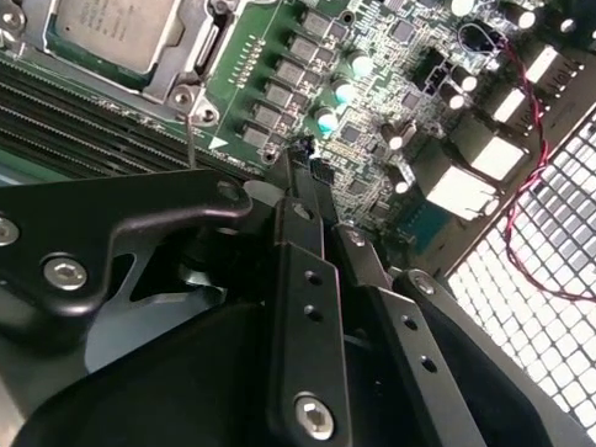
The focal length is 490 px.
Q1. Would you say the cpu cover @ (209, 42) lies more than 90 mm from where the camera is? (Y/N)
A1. Y

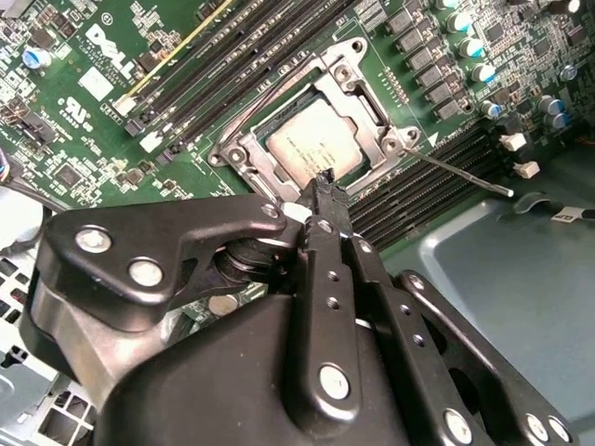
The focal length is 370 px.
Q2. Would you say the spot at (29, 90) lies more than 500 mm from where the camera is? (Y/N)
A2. N

